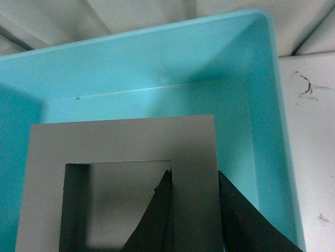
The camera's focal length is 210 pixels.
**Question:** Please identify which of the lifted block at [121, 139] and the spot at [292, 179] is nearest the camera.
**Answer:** The lifted block at [121, 139] sits closer.

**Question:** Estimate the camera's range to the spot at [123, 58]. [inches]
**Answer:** 8.5 in or so.

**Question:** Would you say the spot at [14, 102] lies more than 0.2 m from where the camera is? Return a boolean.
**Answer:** true

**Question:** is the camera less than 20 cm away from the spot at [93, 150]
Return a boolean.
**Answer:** true

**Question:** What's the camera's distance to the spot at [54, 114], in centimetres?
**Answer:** Somewhere near 31.6 cm.

